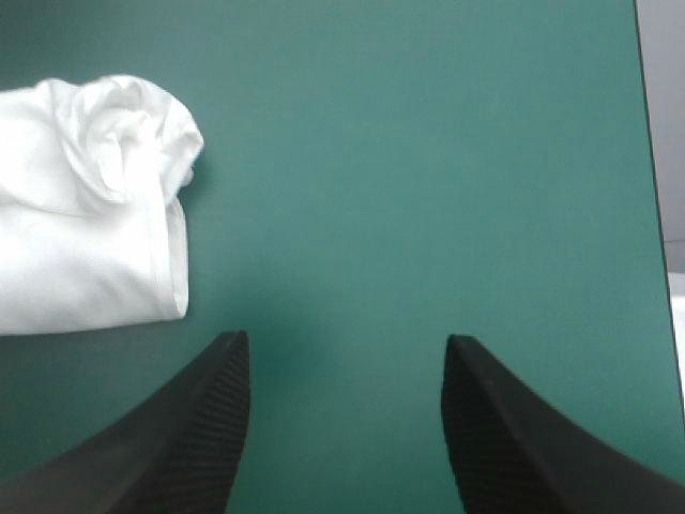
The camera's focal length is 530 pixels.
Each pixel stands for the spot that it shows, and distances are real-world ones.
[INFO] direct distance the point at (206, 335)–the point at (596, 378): 230 mm.
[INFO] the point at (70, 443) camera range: 268 mm.
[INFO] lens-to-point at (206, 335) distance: 286 mm.
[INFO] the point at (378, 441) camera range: 291 mm.
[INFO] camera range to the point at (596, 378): 318 mm.
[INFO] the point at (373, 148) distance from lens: 318 mm.
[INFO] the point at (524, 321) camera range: 316 mm.
